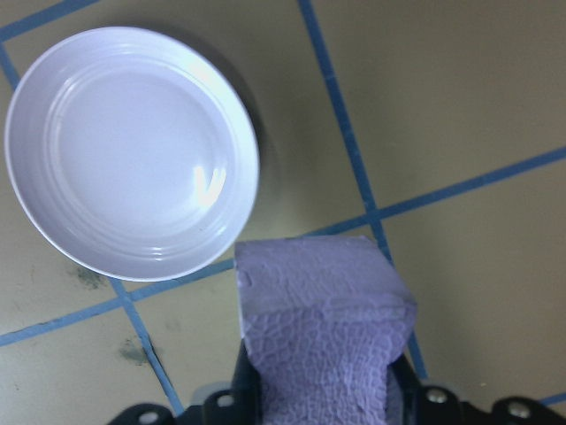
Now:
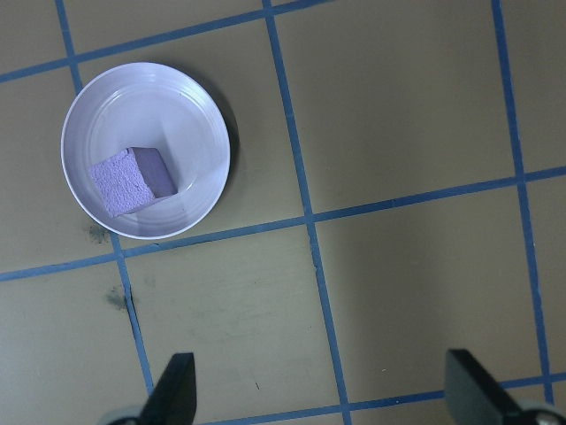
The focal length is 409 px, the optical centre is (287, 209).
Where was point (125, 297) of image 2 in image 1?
[144, 349]
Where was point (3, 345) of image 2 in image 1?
out of view
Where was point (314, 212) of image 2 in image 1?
[379, 206]
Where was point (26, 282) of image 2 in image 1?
[8, 349]
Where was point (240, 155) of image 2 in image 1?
[267, 144]
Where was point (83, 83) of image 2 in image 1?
[19, 72]
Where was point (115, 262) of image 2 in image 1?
[121, 309]
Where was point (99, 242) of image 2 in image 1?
[94, 287]
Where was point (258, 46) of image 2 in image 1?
out of view
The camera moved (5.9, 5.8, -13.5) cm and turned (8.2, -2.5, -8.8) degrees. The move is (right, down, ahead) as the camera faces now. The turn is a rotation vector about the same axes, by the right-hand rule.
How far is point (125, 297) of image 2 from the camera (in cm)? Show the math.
In image 1: (144, 349)
Lens distortion: small
Corrected for the turn = (144, 349) rotated by (-8.2, 2.5, 8.8) degrees = (131, 391)
Parallax in y = 391 - 297 = 94 px
Pixels from centre = 391 - 209 = 182 px
Depth = (focal length * move down - pixels from centre * move ahead) / parallax = (409 * 5.8 - 182 * (-13.5)) / 94 = (2372.2 - (-2457)) / 94 = 4829.2 / 94 = 51.4 cm
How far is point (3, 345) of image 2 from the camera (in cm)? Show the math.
In image 1: out of view, so can't triangulate
Depth: about 53.4 cm
